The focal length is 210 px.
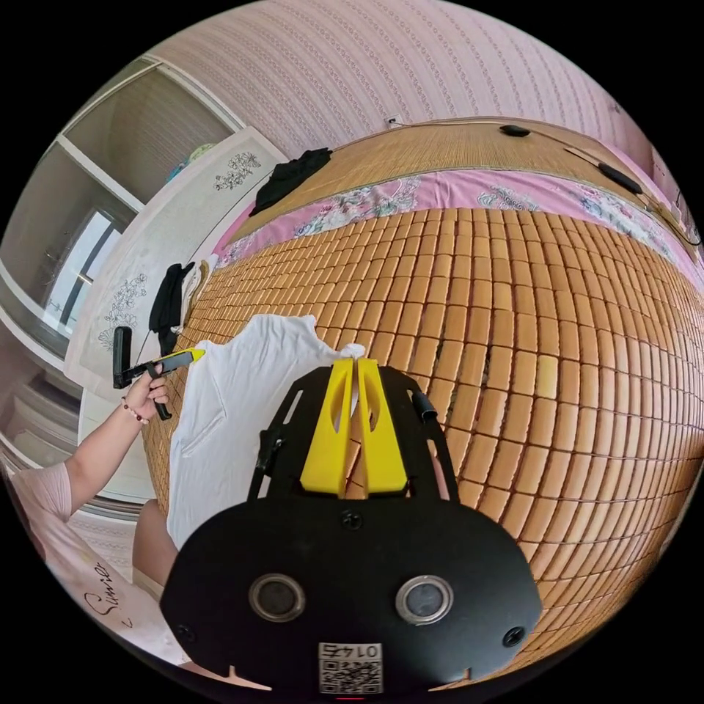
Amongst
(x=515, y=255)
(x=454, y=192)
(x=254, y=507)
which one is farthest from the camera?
(x=454, y=192)

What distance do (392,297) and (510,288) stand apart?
0.148m

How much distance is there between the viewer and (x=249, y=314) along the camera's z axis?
0.427 m

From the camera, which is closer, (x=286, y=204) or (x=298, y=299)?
(x=298, y=299)

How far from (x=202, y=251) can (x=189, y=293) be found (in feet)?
1.361

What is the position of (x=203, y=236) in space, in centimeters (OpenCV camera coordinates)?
(-86.4, -71.1, 91.7)

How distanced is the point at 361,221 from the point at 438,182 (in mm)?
201

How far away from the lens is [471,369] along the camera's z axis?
0.597 feet

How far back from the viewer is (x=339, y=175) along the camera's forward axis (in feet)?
2.013

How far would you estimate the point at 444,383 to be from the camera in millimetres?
190

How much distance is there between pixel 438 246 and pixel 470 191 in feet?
0.616

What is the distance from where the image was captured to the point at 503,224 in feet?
0.719

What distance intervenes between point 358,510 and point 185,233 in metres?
1.446

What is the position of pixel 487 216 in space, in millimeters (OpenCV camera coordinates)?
(219, -221, 238)

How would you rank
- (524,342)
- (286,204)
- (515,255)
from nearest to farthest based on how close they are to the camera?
1. (524,342)
2. (515,255)
3. (286,204)

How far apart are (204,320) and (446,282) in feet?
2.299

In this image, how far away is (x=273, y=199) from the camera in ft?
2.826

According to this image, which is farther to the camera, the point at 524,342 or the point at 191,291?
the point at 191,291

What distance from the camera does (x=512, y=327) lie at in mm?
173

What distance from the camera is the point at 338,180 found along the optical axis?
0.584 meters

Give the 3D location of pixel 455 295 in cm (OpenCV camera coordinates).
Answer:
(12.4, -7.2, 21.8)

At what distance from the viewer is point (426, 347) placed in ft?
0.701

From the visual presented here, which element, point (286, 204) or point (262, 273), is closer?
point (262, 273)
